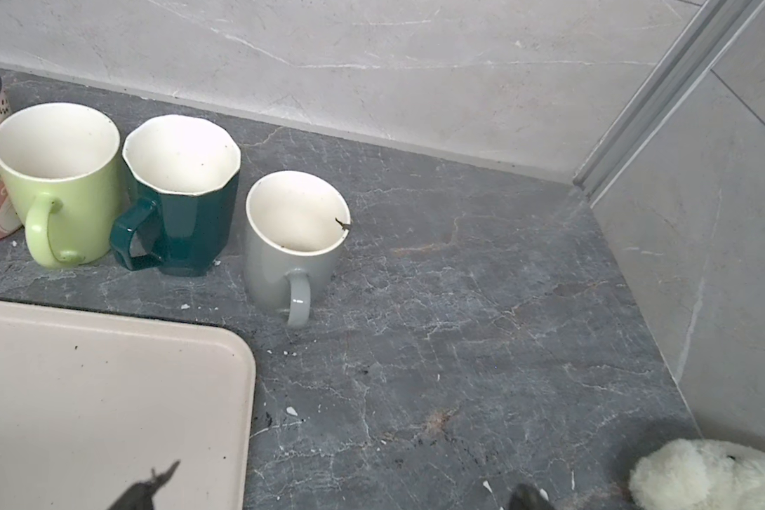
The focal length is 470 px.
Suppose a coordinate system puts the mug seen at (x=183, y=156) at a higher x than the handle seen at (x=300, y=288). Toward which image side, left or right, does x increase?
left

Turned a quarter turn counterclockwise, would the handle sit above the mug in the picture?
yes

